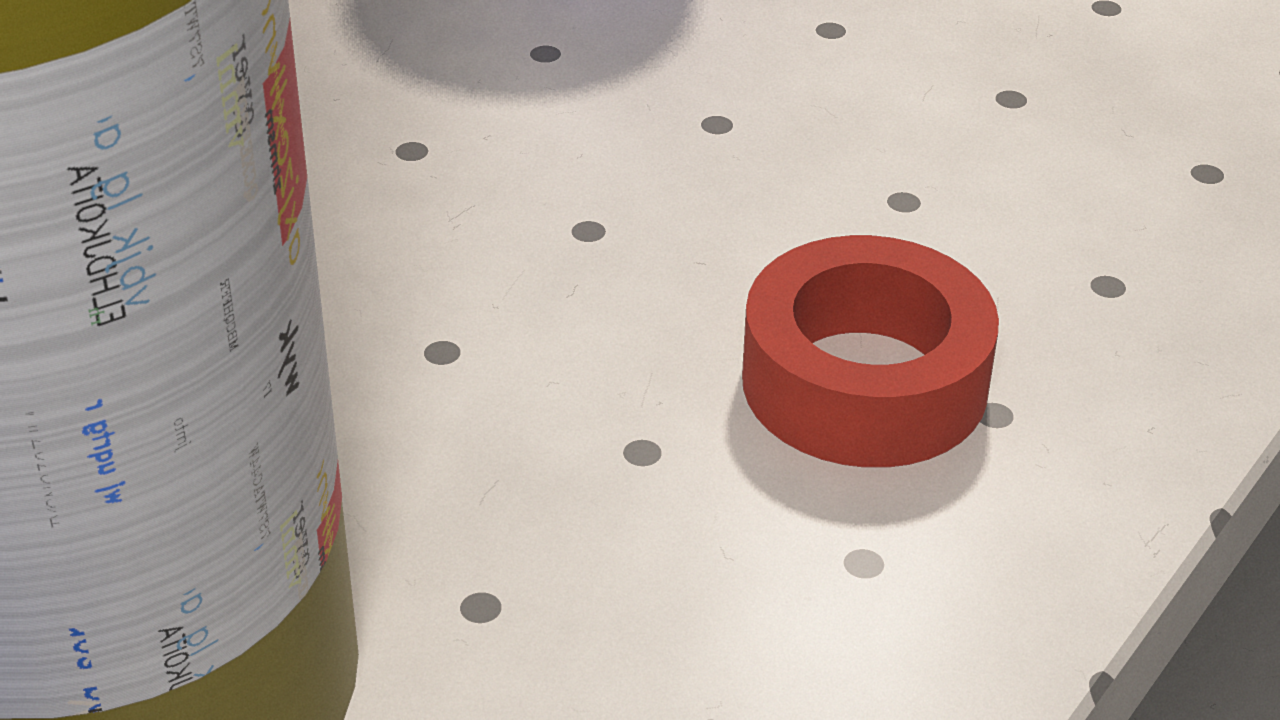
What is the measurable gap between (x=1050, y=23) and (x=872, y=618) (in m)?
0.214

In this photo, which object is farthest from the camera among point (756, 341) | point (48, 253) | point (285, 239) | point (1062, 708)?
point (756, 341)

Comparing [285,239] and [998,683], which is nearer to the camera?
[285,239]

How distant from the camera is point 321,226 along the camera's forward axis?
1.616ft

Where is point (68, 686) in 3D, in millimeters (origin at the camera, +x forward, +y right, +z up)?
(331, -86, -49)

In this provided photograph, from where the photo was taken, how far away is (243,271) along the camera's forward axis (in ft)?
1.002

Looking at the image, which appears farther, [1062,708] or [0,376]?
[1062,708]

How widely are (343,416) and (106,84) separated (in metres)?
0.181

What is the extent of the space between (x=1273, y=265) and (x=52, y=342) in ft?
0.967

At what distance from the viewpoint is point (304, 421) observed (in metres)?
0.337

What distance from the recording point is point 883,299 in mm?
460

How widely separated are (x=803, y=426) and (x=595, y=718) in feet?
0.262

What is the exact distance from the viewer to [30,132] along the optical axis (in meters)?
0.268

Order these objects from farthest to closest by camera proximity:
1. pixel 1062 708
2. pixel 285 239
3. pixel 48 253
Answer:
pixel 1062 708, pixel 285 239, pixel 48 253

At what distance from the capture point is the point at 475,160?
512 millimetres

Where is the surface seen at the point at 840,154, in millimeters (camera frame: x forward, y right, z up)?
(516, 47, 48)

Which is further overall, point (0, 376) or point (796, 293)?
point (796, 293)

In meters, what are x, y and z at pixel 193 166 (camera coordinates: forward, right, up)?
(0.287, -0.058, 0.025)

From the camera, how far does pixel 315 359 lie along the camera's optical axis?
338 millimetres

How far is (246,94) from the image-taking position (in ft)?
0.958

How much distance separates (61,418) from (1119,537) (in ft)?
0.699

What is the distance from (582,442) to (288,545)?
0.351 ft

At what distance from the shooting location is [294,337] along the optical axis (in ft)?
1.069
